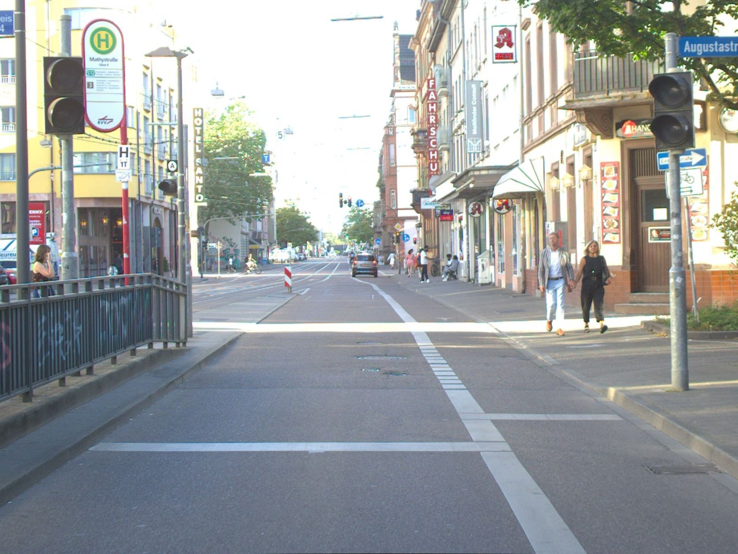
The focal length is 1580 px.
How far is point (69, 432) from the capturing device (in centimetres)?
1204

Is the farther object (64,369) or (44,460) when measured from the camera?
(64,369)

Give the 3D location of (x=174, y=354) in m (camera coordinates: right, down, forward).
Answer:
(-2.42, 0.95, 19.67)

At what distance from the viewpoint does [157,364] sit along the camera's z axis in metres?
18.3

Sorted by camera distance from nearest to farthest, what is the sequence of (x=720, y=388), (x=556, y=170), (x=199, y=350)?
(x=720, y=388)
(x=199, y=350)
(x=556, y=170)

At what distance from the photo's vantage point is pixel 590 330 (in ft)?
88.1

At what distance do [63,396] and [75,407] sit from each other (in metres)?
0.42

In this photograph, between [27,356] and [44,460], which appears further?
[27,356]

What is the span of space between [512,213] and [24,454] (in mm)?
45818

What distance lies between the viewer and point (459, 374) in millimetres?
18924

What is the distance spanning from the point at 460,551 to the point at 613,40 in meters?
21.0

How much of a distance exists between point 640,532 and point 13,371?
18.0 feet

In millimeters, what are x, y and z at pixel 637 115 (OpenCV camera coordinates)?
(5394, -3216, 31653)

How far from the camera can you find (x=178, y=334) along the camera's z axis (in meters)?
21.2

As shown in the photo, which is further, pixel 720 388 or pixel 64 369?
pixel 720 388

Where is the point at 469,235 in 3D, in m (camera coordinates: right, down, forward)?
(5.02, -2.05, 78.53)

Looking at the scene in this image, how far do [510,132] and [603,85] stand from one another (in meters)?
24.0

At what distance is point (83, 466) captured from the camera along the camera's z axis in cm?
1094

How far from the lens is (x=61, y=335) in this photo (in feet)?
44.9

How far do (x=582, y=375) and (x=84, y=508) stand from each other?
1080 centimetres

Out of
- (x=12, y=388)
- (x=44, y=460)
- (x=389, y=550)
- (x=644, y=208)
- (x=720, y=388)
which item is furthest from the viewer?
(x=644, y=208)

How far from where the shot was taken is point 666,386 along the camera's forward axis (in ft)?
52.9

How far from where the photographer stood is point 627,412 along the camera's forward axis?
47.8ft
